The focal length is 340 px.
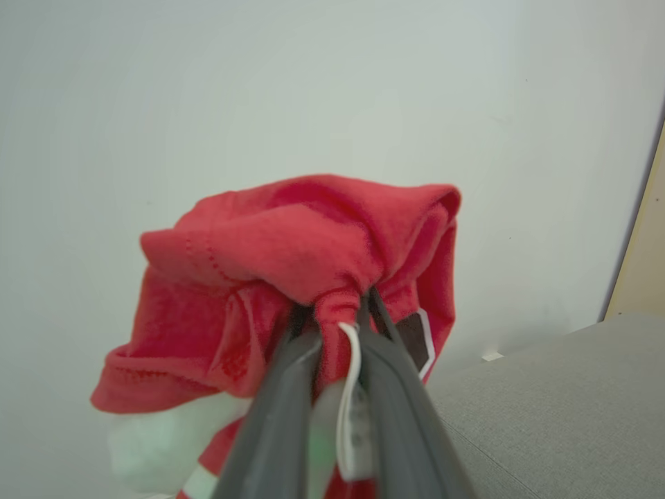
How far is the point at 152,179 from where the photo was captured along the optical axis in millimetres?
455

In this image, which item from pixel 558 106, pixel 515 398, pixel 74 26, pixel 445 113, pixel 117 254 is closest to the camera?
pixel 74 26

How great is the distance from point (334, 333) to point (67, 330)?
0.522 m

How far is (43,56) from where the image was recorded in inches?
14.17

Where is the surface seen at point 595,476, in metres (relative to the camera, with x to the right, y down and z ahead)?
(0.318, 0.275, 0.405)

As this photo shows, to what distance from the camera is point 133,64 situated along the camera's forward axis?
408mm

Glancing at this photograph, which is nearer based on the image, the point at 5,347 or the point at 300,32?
the point at 5,347

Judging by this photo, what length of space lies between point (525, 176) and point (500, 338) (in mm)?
496

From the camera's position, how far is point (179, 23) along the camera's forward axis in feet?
1.382

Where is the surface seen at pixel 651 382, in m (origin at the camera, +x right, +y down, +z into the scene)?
(0.554, 0.233, 0.580)

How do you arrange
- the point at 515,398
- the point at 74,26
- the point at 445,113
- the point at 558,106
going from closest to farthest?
the point at 74,26 < the point at 515,398 < the point at 445,113 < the point at 558,106

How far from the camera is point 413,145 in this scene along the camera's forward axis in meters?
0.687

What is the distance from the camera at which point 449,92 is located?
69.4 cm

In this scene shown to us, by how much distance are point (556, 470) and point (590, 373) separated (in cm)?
26.7

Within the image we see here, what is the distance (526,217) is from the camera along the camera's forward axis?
0.957 m

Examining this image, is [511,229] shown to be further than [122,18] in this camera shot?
Yes

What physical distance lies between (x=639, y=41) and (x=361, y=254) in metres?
1.518

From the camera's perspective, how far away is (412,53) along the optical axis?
2.036 ft

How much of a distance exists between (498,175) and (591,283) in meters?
0.821

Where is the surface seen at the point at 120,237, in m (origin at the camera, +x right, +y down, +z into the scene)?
(-0.287, -0.016, 0.452)

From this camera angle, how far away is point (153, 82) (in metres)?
0.425

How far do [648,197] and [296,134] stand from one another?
138.1 centimetres

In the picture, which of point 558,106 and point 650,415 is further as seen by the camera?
point 558,106
